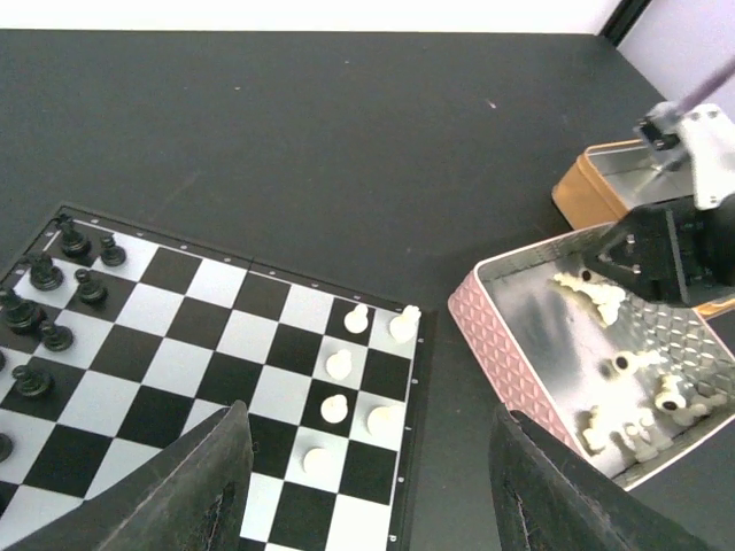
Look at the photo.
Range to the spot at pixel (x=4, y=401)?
About 24.2 centimetres.
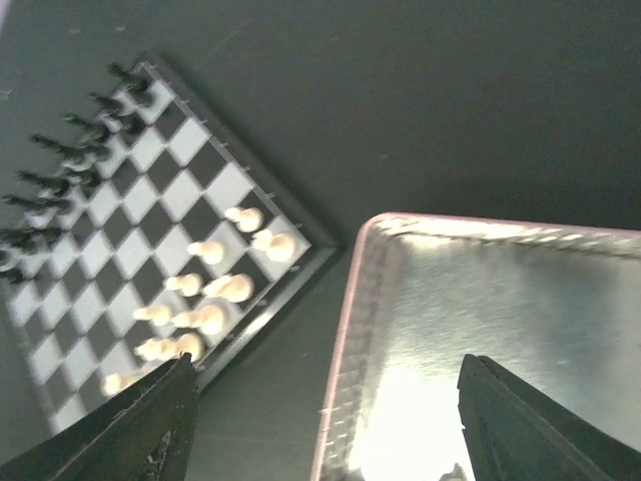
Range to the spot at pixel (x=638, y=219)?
About 19.2 centimetres.
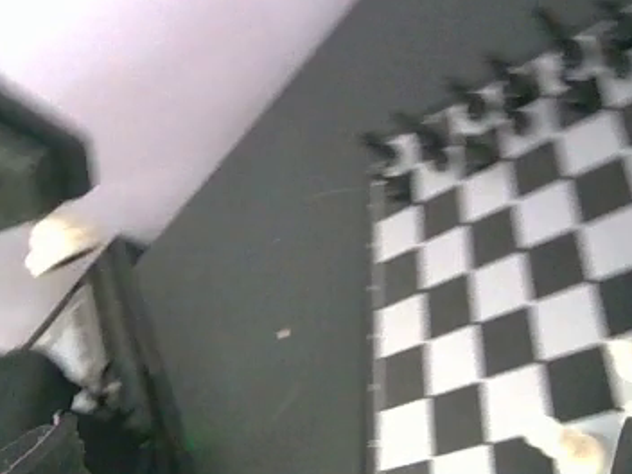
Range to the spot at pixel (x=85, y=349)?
About 67.9 centimetres.
